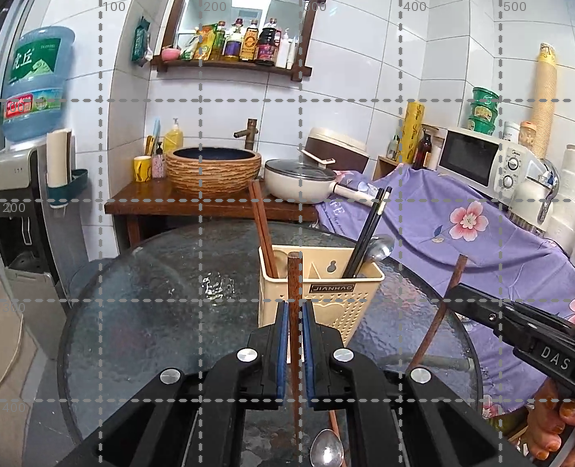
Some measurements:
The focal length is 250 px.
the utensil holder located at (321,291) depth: 263 mm
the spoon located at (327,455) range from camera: 185 mm
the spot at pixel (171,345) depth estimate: 313 mm
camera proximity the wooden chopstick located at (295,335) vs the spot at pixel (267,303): the wooden chopstick located at (295,335)
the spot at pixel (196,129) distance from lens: 1095 mm
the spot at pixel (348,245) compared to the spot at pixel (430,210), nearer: the spot at pixel (348,245)
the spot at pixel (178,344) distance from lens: 319 mm
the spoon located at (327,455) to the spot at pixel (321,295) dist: 188 mm
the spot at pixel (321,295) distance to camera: 267 mm
